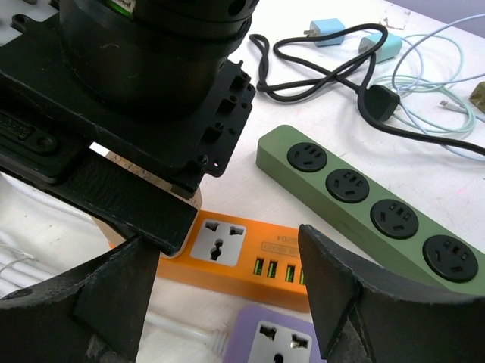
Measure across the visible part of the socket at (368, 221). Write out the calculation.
True size ≈ 5.1 cm
Endpoints: (355, 242), (389, 191)
Size in pixels = sqrt((389 - 355)^2 + (242 - 191)^2) = 61 px
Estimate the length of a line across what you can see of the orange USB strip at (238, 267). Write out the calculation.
True size ≈ 5.6 cm
Endpoints: (232, 294), (249, 219)
Size in pixels = sqrt((249 - 232)^2 + (294 - 219)^2) = 77 px
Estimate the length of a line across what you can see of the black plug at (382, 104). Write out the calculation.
True size ≈ 3.9 cm
Endpoints: (364, 95), (395, 110)
Size in pixels = sqrt((395 - 364)^2 + (110 - 95)^2) = 34 px
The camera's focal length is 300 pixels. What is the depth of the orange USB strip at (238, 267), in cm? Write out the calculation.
Depth = focal length * true size / size in pixels = 300 * 5.6 / 77 = 21.8 cm
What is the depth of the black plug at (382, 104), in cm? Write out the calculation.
Depth = focal length * true size / size in pixels = 300 * 3.9 / 34 = 34.4 cm
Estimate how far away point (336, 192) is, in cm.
24.3
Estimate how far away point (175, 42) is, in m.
0.081
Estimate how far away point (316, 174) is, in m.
0.259
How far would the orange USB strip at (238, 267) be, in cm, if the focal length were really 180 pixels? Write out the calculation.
Depth = focal length * true size / size in pixels = 180 * 5.6 / 77 = 13.1 cm
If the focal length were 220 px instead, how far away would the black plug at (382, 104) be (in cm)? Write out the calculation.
Depth = focal length * true size / size in pixels = 220 * 3.9 / 34 = 25.2 cm
